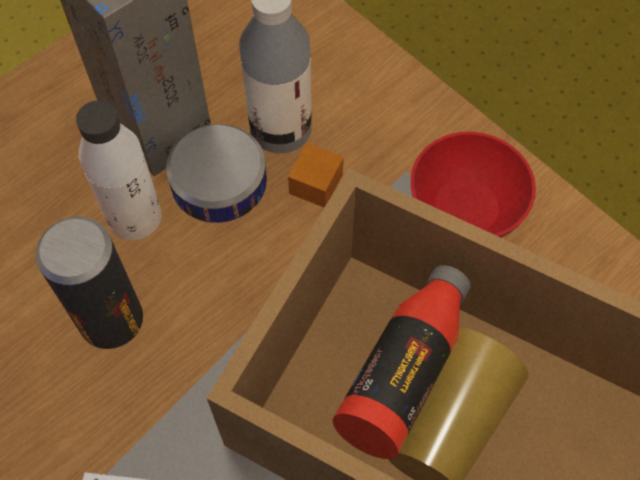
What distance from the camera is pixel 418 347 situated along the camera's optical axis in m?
0.61

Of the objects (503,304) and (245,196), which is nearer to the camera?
(503,304)

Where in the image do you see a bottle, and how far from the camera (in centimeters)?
(277,76), 72.6 centimeters

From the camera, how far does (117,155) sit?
2.241 ft

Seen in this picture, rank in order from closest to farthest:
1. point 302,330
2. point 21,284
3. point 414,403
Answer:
point 414,403, point 302,330, point 21,284

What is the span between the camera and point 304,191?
790mm

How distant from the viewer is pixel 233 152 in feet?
2.58

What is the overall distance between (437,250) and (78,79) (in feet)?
1.31

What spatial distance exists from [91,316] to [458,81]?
1435mm

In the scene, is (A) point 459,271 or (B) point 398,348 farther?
(A) point 459,271

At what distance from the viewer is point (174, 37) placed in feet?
2.28

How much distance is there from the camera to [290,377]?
723mm

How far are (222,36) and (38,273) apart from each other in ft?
0.96

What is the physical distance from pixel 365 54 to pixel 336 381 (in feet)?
1.09

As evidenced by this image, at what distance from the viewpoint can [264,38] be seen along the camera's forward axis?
704 mm

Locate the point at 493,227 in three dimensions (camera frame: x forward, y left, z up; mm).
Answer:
(779, -148, 11)

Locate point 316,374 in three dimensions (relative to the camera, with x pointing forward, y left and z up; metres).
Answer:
(0.724, 0.003, -0.107)

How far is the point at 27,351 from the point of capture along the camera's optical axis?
0.74 meters
